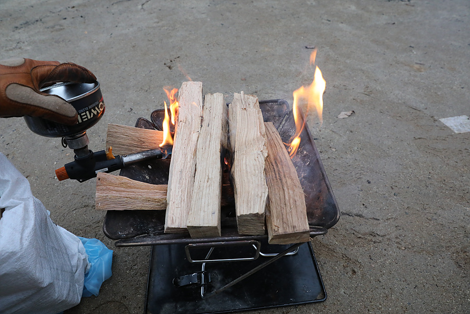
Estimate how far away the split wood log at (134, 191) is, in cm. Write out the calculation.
Opposite edges: (95, 191), (166, 196)
Physical size ≈ 11.9 cm
Size in the image = √((166 − 95)² + (196 − 191)²) = 71 px
Focal length ≈ 360 px
Distance from the camera = focal length × physical size ÷ size in the image = 360 × 11.9 ÷ 71 = 60.3 cm
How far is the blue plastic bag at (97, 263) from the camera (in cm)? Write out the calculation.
Opposite edges: (91, 238), (96, 296)
Physical size ≈ 12.6 cm
Size in the image = √((96 − 91)² + (296 − 238)²) = 58 px
Distance from the camera = focal length × physical size ÷ size in the image = 360 × 12.6 ÷ 58 = 78.2 cm
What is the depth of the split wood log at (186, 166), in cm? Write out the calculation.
Opposite edges: (193, 81), (174, 232)
Physical size ≈ 27.3 cm
Size in the image = √((193 − 174)² + (232 − 81)²) = 152 px
Distance from the camera = focal length × physical size ÷ size in the image = 360 × 27.3 ÷ 152 = 64.7 cm
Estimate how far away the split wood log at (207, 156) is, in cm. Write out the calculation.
Opposite edges: (211, 94), (203, 237)
Physical size ≈ 24.2 cm
Size in the image = √((211 − 203)² + (237 − 94)²) = 143 px
Distance from the camera = focal length × physical size ÷ size in the image = 360 × 24.2 ÷ 143 = 60.9 cm
